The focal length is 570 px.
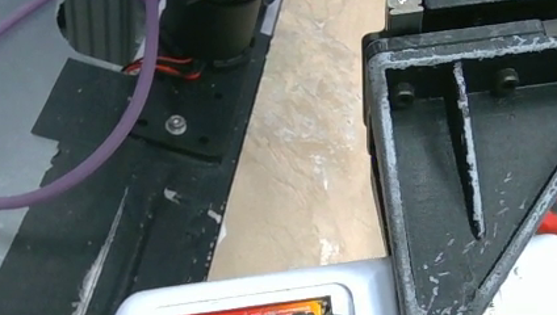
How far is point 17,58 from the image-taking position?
1.302 ft

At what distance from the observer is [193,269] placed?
0.341 metres

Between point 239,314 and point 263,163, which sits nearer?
point 239,314

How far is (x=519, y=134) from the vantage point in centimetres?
15.7

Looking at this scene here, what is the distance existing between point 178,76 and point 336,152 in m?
0.122

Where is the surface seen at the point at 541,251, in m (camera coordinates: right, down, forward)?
(0.074, 0.026, 0.152)

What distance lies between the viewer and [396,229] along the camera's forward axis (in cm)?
14.8

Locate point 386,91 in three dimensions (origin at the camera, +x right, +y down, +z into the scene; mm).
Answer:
(31, -18, 161)

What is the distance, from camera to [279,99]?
0.427m

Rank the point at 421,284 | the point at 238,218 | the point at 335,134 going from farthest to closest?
the point at 335,134 → the point at 238,218 → the point at 421,284

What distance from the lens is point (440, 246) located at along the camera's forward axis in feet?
0.481

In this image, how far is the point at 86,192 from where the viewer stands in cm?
35.3

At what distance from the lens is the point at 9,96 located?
14.92 inches

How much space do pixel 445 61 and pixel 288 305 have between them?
7.9cm

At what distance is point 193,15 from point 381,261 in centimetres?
26.2

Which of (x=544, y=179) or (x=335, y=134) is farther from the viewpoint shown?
(x=335, y=134)

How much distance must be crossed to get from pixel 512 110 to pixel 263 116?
0.876ft

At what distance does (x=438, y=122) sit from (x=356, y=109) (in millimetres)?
278

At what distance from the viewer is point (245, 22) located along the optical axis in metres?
0.395

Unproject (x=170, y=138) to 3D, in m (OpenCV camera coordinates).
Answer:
(-0.069, -0.011, 0.382)

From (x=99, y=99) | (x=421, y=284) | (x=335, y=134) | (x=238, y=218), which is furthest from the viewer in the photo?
(x=335, y=134)

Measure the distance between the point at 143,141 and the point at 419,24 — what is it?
0.841 ft

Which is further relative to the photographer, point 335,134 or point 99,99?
point 335,134
